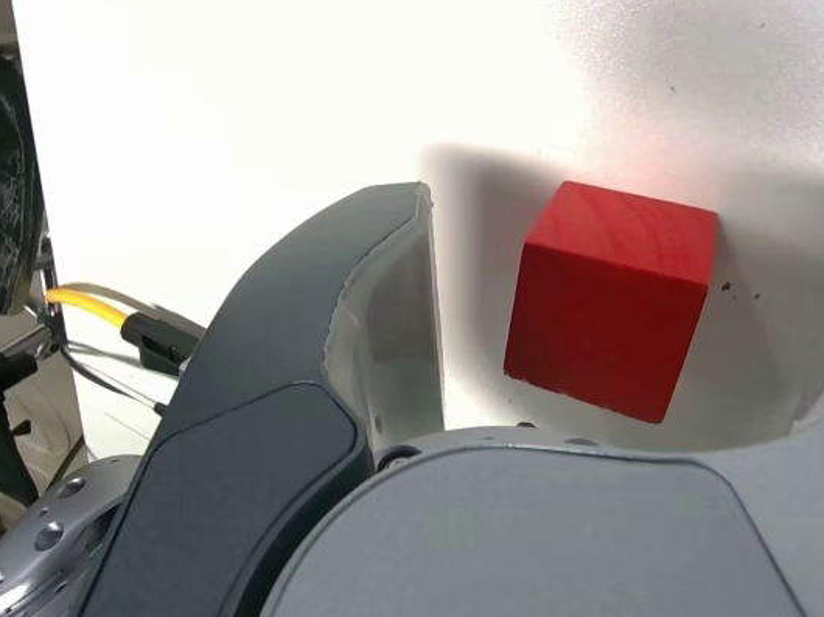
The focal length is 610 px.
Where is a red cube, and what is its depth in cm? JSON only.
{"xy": [611, 299], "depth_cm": 13.4}
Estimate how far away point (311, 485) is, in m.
0.064
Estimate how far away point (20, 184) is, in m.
0.803
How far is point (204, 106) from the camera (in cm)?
21.1
